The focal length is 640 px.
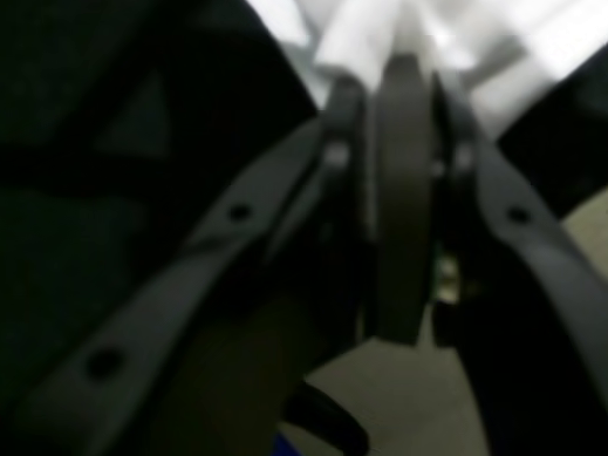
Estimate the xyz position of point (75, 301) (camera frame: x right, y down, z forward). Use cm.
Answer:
(-6.4, 2.0, 19.6)

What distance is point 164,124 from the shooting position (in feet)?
0.496

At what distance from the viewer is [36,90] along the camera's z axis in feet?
0.509

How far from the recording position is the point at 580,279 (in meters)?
0.071

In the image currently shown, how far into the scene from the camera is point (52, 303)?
200 millimetres

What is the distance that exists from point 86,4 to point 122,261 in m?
0.070

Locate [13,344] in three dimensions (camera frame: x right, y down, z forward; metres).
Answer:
(-0.089, 0.035, 0.217)

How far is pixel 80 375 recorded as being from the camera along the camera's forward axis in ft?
0.217

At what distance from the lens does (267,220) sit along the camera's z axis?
85mm

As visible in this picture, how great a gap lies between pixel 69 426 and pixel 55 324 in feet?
0.507

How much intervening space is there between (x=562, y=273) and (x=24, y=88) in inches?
5.20

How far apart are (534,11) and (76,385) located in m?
0.101

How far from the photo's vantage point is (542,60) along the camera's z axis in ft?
0.396

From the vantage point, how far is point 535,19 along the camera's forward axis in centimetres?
11.7

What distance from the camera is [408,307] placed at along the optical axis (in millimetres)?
104

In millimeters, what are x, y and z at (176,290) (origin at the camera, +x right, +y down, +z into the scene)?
(-14, 7, 76)
